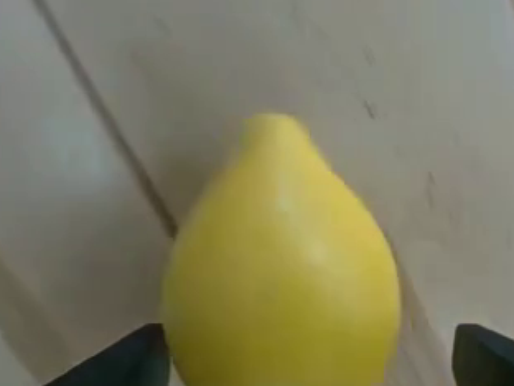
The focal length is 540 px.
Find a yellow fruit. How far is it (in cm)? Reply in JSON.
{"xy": [280, 301], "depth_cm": 8.8}
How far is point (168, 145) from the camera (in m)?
0.12
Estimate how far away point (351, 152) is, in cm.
11.9
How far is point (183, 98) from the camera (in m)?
0.11
